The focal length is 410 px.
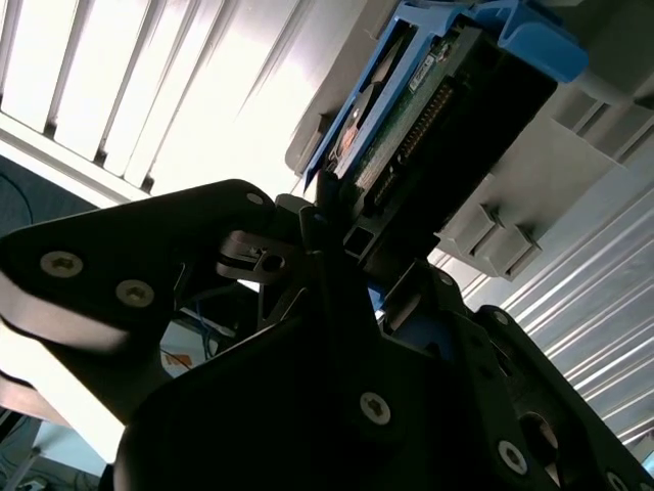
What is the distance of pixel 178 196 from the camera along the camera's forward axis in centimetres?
10.2

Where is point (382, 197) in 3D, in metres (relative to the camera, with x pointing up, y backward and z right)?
(0.014, -0.127, 0.018)

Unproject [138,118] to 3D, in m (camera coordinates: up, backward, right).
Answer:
(0.092, -0.296, -0.139)

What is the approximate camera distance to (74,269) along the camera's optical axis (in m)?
0.072

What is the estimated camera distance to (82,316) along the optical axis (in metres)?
0.066

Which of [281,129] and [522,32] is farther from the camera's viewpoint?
[281,129]

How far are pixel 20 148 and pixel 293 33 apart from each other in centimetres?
23.2

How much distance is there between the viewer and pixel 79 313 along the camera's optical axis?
0.217 feet

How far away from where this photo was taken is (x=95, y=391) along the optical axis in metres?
0.066

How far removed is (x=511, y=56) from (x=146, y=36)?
0.251 meters

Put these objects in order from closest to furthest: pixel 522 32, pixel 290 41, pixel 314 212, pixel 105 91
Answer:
1. pixel 522 32
2. pixel 314 212
3. pixel 290 41
4. pixel 105 91

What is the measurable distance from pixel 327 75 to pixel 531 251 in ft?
0.645

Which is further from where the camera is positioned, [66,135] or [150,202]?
[66,135]

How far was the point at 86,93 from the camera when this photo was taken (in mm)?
289

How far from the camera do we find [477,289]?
1.179 feet

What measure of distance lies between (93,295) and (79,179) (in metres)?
0.308

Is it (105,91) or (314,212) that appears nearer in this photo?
(314,212)

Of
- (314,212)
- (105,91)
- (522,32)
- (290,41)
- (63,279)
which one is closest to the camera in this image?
(63,279)

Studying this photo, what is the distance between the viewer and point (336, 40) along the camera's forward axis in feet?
0.857

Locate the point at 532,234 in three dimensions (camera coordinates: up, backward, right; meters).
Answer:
(0.007, -0.320, 0.164)

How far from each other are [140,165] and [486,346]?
0.299 metres

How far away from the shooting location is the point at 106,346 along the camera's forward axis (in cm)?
6.9

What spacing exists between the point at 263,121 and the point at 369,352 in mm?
247
